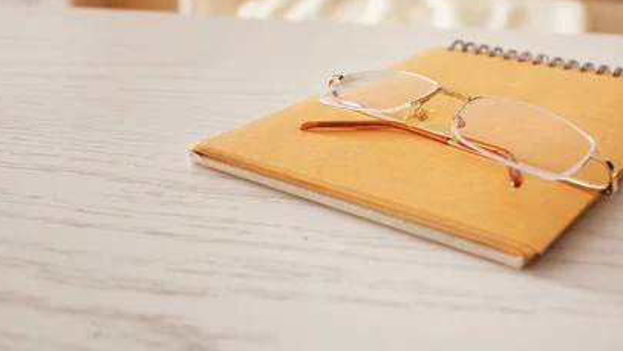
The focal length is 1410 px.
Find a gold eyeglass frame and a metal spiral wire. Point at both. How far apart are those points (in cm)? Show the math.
Gold eyeglass frame: pixel (456, 141), depth ≈ 60.2 cm
Metal spiral wire: pixel (556, 62), depth ≈ 73.1 cm
Offset across the image ≈ 7.5 cm
Depth offset = 73.1 - 60.2 = 12.9 cm
Straight-line distance = √(offset across the image² + depth offset²) = √(7.5² + 12.9²) = 14.9 cm
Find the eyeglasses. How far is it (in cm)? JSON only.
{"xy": [470, 124], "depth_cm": 61.8}
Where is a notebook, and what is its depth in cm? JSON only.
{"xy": [447, 170], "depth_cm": 57.8}
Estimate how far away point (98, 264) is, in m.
0.521
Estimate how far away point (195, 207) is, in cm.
56.6
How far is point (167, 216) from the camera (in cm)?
55.7
